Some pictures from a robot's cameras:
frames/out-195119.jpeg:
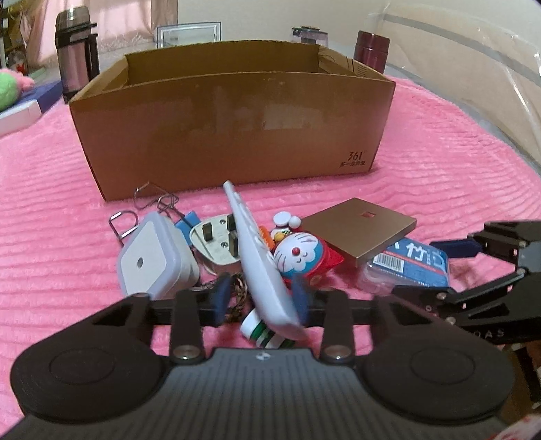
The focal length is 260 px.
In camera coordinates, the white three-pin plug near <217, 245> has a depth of 8 inches.
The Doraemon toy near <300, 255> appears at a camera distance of 7 inches.
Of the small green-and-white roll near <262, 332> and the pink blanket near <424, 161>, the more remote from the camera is the pink blanket.
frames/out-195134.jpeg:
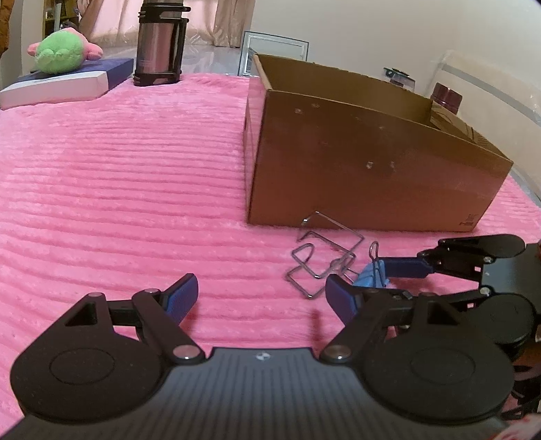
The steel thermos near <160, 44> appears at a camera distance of 19 inches.
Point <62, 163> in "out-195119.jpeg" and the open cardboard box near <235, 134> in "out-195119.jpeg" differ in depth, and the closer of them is the open cardboard box near <235, 134> in "out-195119.jpeg".
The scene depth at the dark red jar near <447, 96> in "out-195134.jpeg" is 25 inches.
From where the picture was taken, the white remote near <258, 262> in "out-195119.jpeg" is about 6 inches away.
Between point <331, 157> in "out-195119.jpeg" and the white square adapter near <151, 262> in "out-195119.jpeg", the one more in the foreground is the white square adapter near <151, 262> in "out-195119.jpeg".
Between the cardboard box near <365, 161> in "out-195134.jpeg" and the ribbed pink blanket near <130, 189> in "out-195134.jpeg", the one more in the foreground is the cardboard box.
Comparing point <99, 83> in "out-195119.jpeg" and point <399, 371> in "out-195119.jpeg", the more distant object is point <99, 83> in "out-195119.jpeg".
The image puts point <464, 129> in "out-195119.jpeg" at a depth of 22 inches.
